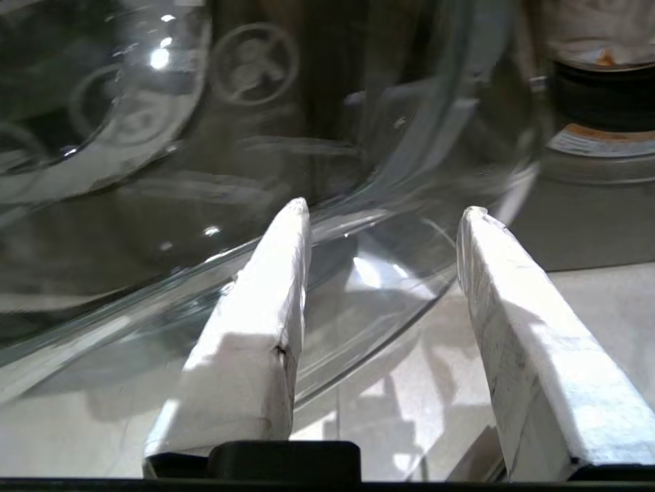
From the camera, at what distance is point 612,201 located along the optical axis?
606 millimetres

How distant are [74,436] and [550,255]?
81.9cm

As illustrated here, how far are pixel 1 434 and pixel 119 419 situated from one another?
17.8cm

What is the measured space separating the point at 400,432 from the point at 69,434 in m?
0.508

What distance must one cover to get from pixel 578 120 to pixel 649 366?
47.9 cm

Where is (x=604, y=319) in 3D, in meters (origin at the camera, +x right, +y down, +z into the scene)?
(0.491, 0.130, 0.773)

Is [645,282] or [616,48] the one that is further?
[645,282]

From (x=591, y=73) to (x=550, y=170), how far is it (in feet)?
0.450

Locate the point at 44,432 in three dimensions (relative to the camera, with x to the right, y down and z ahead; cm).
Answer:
(-43.5, 28.7, 69.3)

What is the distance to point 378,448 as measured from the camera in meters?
0.681

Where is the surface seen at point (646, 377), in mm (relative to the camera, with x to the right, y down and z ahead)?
(534, 220, 722)

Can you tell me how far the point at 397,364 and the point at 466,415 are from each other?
13.3 centimetres

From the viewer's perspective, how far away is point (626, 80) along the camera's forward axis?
0.555 metres

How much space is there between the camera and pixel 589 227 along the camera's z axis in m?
0.666

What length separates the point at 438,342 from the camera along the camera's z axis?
75.5cm

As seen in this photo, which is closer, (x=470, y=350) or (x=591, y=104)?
(x=591, y=104)

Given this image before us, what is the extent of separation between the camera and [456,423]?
692 millimetres

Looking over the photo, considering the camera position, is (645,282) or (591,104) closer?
(591,104)

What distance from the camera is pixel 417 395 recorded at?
715 millimetres

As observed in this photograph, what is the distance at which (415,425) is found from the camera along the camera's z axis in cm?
69.3

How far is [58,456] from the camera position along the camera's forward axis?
2.203ft
